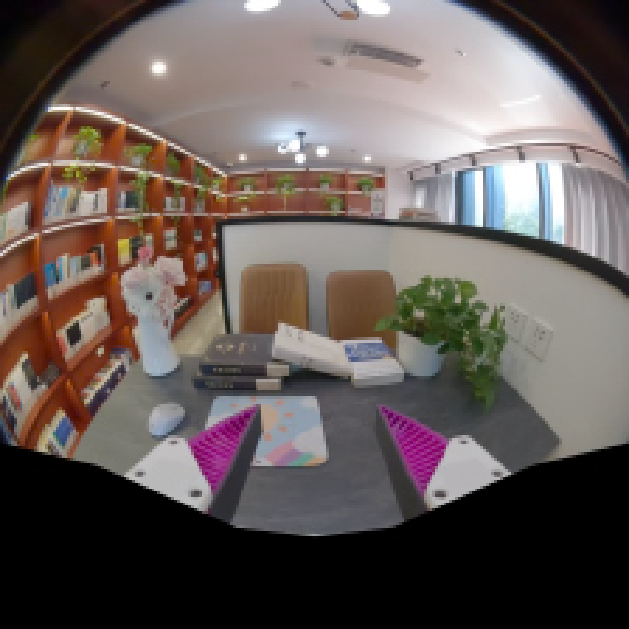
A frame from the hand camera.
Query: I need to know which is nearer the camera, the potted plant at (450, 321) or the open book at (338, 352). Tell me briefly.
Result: The potted plant.
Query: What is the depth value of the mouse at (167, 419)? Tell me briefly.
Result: The camera is 41.9 centimeters from the mouse at (167, 419).
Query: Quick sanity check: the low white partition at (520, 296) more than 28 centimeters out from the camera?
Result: yes
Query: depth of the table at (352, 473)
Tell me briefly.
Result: Close to 36.6 centimeters.
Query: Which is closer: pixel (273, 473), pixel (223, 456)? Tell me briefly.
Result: Pixel (223, 456), I think.
